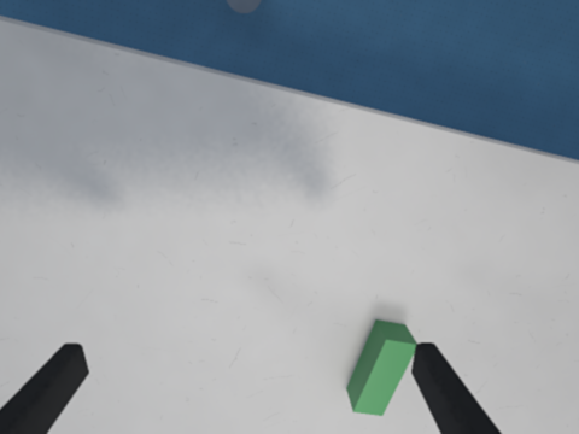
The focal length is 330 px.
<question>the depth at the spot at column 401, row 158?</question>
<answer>19.3 centimetres.</answer>
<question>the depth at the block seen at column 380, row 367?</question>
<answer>22.4 centimetres.</answer>
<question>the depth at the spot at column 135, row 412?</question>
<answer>24.7 centimetres.</answer>
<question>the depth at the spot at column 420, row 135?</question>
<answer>18.9 centimetres.</answer>
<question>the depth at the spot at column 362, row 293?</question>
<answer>22.5 centimetres.</answer>
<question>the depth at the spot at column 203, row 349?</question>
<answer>23.0 centimetres.</answer>
